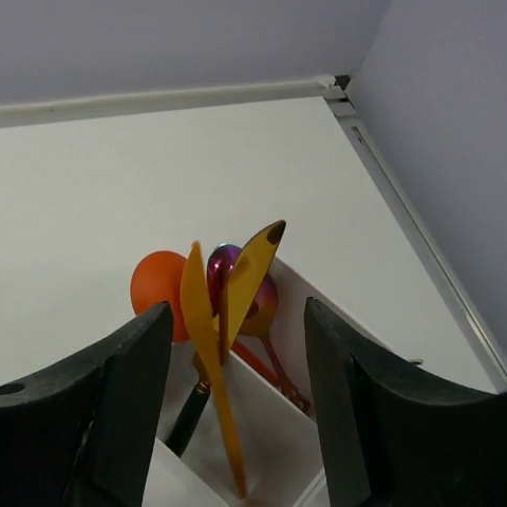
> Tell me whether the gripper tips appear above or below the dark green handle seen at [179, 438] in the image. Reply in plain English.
The gripper tips appear above the dark green handle seen at [179, 438] in the image.
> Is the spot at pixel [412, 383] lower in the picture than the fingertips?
Yes.
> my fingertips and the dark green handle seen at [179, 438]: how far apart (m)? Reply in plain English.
Around 0.125 meters, I'd say.
